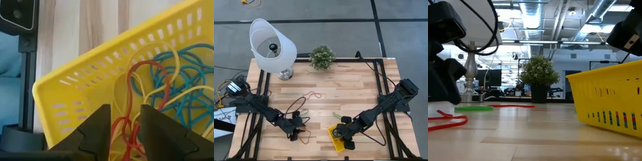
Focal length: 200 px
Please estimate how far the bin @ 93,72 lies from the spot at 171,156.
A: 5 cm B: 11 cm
B
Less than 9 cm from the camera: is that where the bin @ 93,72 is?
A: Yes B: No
B
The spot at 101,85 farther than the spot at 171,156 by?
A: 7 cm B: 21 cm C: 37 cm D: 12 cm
D
